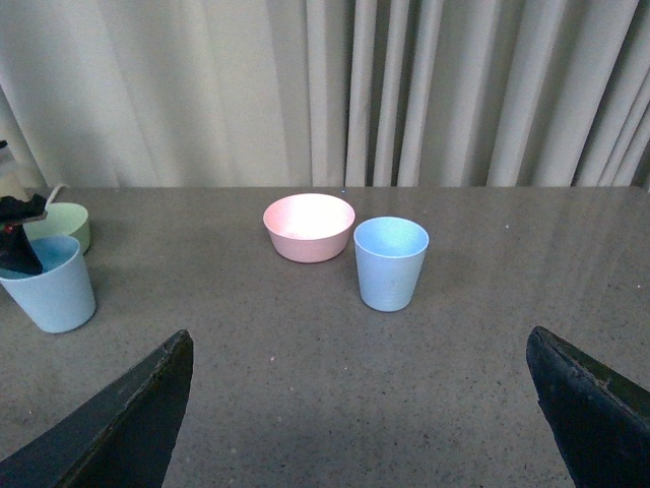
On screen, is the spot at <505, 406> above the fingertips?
No.
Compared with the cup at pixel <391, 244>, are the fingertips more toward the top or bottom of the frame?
Bottom.
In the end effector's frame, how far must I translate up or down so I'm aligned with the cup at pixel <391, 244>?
Down by 15.6 cm.
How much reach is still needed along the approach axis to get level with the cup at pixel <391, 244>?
Approximately 32.5 cm.
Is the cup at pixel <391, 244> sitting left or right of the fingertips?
Right.
